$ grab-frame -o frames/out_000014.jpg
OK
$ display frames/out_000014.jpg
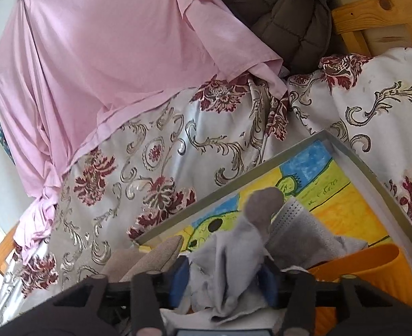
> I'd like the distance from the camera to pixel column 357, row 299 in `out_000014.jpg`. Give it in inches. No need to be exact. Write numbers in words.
two inches
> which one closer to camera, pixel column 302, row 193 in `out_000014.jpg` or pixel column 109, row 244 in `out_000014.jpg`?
pixel column 302, row 193 in `out_000014.jpg`
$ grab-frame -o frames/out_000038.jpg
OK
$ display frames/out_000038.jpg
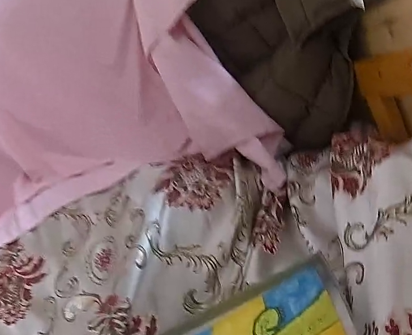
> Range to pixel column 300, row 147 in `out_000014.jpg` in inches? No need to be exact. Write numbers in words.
twelve inches
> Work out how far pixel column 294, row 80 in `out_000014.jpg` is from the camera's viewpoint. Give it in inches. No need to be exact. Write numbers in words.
twenty inches
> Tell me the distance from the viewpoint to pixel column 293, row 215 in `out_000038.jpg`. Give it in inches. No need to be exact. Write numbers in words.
twenty-three inches
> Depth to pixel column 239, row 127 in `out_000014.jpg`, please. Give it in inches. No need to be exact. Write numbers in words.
eighteen inches
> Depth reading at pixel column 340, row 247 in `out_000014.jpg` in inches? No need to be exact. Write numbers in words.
six inches
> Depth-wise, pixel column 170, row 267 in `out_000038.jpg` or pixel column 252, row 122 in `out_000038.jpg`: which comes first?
pixel column 170, row 267 in `out_000038.jpg`
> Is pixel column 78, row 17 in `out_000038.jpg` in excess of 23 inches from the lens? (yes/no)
yes
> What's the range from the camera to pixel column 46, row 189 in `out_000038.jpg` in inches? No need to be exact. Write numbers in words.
thirty-two inches
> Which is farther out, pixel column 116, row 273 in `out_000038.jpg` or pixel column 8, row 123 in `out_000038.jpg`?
pixel column 8, row 123 in `out_000038.jpg`
